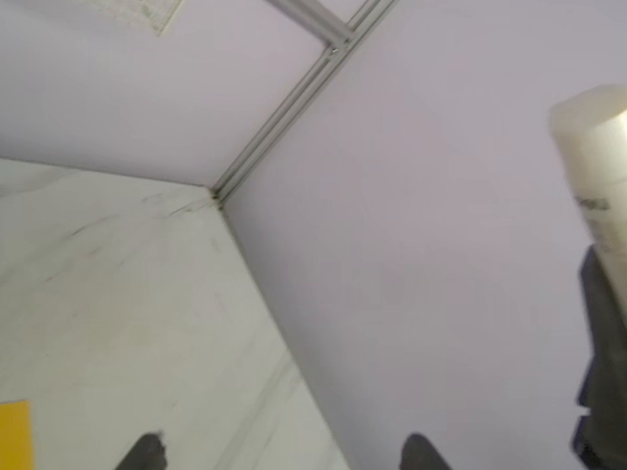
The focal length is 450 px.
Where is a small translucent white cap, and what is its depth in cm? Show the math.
Position in the image: (599, 124)
Opposite edges: (589, 90), (618, 180)
Span in the image = √((618 - 589)² + (180 - 90)²) = 95 px
Real span ≈ 2.6 cm
Depth = focal length · real span / span in the image = 450 · 2.6 / 95 = 12.3 cm
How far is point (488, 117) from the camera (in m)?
0.666
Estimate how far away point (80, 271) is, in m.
0.580
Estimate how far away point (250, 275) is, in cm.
82.8
